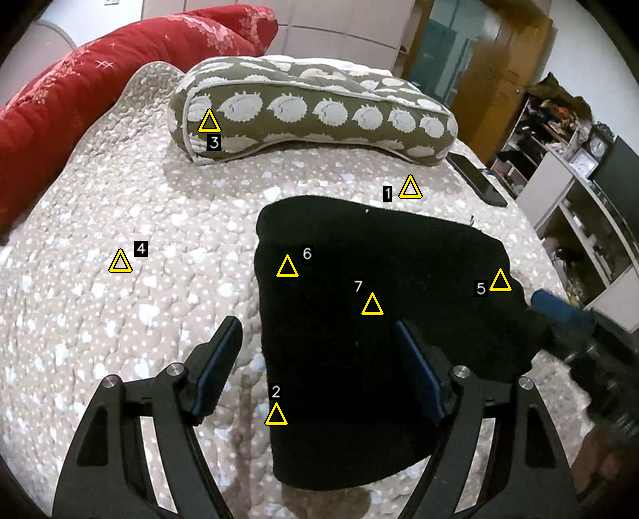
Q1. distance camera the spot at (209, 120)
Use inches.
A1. Approximately 8.1 in.

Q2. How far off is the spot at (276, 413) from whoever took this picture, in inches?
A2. Approximately 3.6 in.

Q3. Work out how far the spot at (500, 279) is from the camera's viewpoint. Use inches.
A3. Approximately 6.2 in.

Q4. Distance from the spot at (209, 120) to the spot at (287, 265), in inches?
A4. Approximately 7.6 in.

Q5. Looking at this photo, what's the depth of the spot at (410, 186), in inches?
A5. Approximately 11.6 in.

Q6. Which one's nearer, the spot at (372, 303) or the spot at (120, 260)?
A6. The spot at (372, 303).

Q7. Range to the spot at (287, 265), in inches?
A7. Approximately 5.0 in.

